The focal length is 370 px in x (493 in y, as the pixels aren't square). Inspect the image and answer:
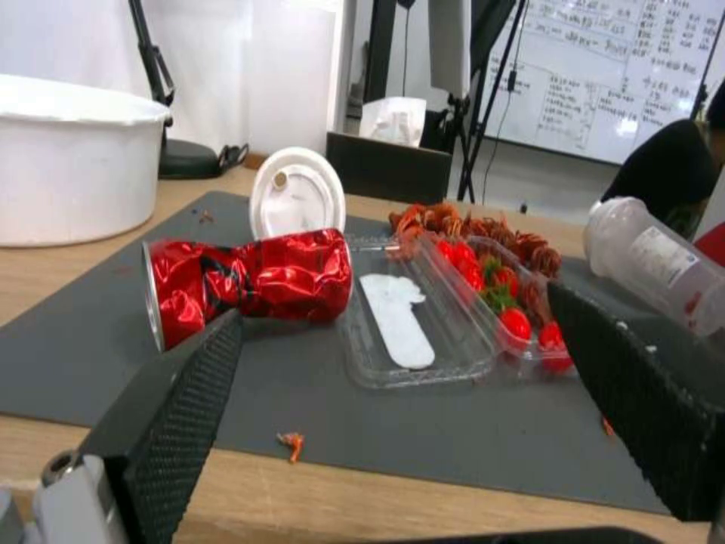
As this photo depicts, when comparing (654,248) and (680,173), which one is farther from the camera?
(680,173)

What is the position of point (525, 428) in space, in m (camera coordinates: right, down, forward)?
(0.100, 0.070, 0.222)

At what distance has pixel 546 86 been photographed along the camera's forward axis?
2.357m

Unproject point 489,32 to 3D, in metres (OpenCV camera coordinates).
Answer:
(0.435, -0.614, 1.231)

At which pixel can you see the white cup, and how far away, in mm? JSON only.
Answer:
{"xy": [297, 192], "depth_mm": 327}

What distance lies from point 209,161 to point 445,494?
0.552 meters

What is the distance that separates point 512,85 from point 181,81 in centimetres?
219.6

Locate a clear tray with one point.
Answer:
[416, 318]

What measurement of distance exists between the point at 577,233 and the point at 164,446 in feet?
2.577

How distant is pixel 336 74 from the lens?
70.6cm

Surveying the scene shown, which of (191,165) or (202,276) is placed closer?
(202,276)

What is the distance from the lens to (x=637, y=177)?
5.465ft

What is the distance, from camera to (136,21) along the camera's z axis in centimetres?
59.8

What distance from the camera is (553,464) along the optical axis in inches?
7.93

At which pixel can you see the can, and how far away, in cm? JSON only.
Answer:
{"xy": [249, 280], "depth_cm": 22.8}

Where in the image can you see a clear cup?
[654, 261]

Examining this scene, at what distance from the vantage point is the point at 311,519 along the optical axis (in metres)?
0.154

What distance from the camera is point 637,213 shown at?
45.0 centimetres

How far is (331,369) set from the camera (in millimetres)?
240

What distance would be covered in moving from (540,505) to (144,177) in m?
0.400

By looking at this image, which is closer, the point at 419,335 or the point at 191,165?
the point at 419,335
